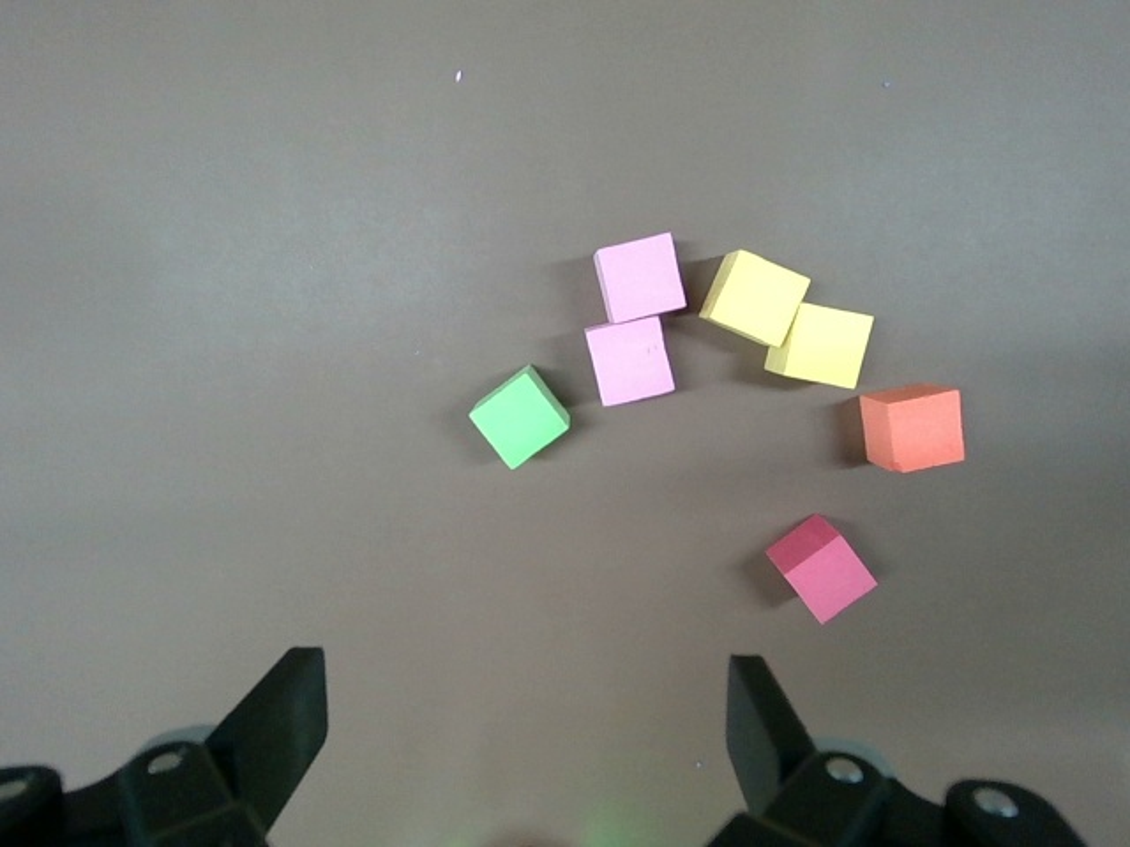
### What's the grasp width for the yellow block at (754, 295)? A rough figure will do.
7 cm

### Distance between the yellow block at (754, 295) and the green block at (519, 415) please
A rough figure will do.
21 cm

### Determine the physical width of the green block at (519, 415). A rough figure will do.
6 cm

### please estimate depth for the orange block at (911, 424)
A rough figure will do.
57 cm

